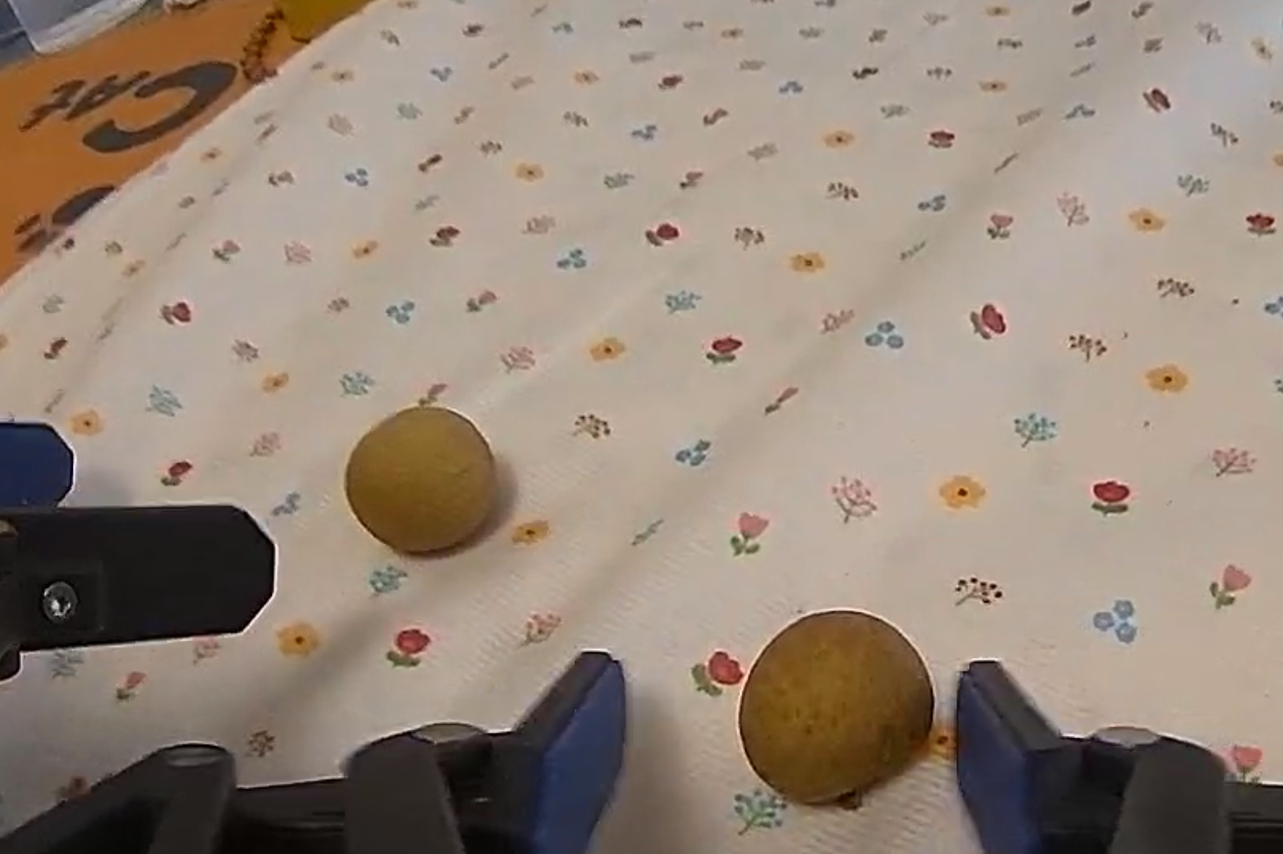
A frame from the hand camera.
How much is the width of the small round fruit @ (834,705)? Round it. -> roughly 3 centimetres
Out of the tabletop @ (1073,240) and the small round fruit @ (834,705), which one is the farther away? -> the tabletop
